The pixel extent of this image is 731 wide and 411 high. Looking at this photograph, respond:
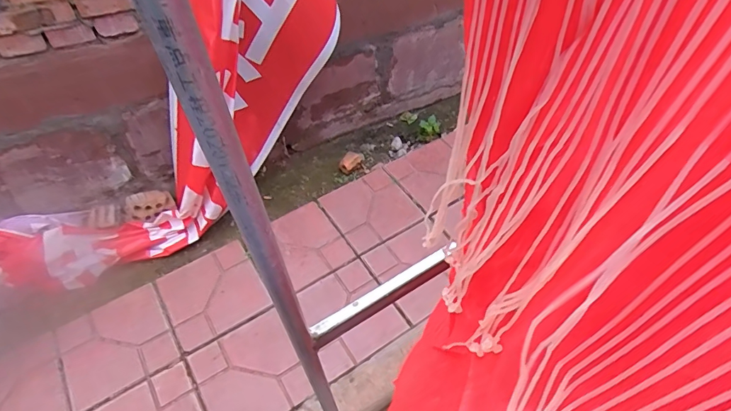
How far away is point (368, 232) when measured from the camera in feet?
5.02

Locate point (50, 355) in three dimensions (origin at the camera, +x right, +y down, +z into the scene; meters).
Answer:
(-0.960, 0.457, 1.299)

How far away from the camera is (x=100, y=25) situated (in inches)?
47.77

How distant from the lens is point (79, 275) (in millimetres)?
1407

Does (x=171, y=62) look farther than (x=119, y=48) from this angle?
No

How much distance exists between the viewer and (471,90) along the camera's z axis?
0.24 metres

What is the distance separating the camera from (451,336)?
1.034 feet

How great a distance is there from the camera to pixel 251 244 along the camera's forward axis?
369 millimetres

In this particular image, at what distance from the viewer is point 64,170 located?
135.5cm

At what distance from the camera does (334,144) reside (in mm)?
1824

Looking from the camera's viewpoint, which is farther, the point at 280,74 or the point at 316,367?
the point at 280,74

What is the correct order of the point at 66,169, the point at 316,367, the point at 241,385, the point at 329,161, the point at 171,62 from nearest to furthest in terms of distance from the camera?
1. the point at 171,62
2. the point at 316,367
3. the point at 241,385
4. the point at 66,169
5. the point at 329,161

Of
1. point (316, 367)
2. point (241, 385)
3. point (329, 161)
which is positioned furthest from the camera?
point (329, 161)

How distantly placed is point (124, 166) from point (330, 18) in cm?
85.3

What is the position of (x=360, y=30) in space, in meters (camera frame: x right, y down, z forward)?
(-0.018, -0.673, 1.636)

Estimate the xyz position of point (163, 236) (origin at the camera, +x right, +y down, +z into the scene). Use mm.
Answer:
(-696, 106, 1471)

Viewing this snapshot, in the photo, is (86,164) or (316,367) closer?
(316,367)

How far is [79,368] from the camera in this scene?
4.077 feet

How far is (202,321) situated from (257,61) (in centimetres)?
85.9

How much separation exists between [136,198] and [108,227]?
0.13m

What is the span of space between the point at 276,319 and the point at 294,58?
0.86 m

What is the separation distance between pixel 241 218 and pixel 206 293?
3.780 ft

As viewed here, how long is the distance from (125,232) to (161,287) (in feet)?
0.76
